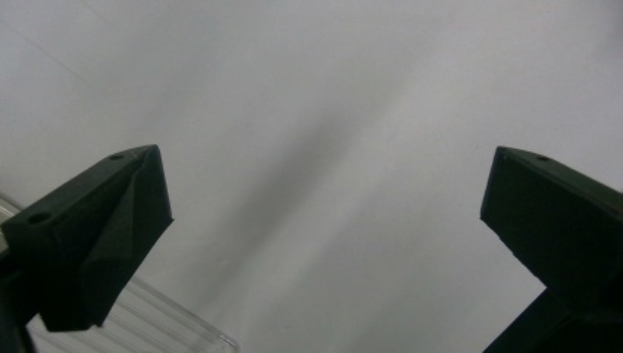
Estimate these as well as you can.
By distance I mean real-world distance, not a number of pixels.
Distance between pixel (407, 196) and pixel (569, 22) please
Answer:
121 millimetres
Let me check the distance from pixel (325, 33) to pixel (40, 109).
Answer:
142 millimetres
What is the distance between the camera and pixel (440, 77)?
Answer:
164 millimetres
How far off is pixel (440, 77) from pixel (278, 80)?
Answer:
83 millimetres
Where along the depth axis is pixel (325, 33), counting from the camera?
Answer:
155 millimetres
What's the distance to pixel (278, 80) from the camera position?
Answer:
158 millimetres
Range to pixel (40, 109)?
Answer:
151 millimetres
Give me the depth of pixel (569, 22).
Answer:
163 millimetres
